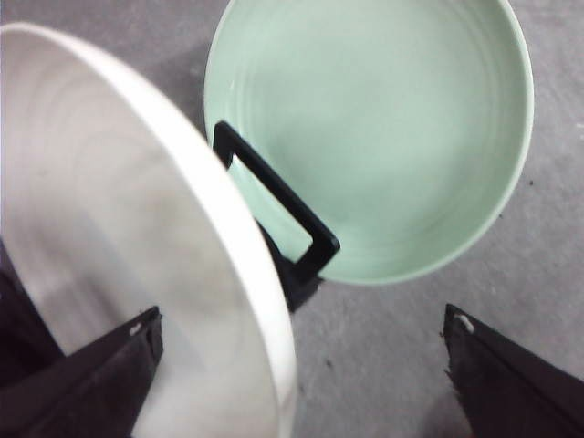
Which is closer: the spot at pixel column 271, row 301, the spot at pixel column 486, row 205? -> spot at pixel column 271, row 301
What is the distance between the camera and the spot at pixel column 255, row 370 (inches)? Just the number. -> 6.7
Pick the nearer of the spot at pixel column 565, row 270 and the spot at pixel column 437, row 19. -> spot at pixel column 437, row 19
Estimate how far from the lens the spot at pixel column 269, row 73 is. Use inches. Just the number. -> 11.1
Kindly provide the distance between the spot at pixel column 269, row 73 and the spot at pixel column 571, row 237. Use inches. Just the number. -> 11.7
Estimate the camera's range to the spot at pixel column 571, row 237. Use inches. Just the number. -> 14.5
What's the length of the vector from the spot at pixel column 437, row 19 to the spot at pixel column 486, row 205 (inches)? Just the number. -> 4.0
